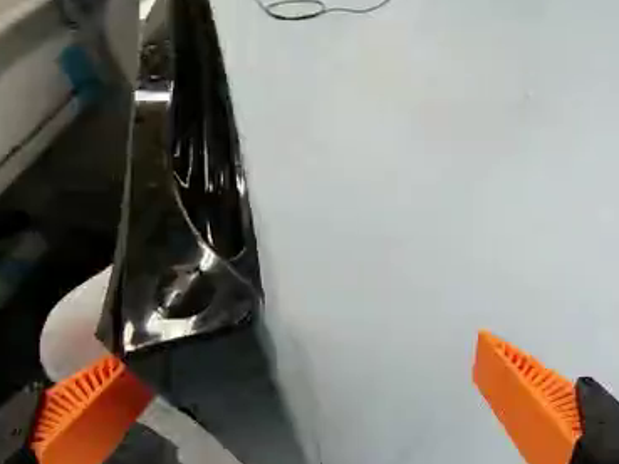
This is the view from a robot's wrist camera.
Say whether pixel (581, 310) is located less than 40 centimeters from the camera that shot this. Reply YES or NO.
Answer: NO.
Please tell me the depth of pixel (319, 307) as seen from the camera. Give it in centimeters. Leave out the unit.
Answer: 97.6
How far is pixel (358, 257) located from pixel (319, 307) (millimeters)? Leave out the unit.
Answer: 188
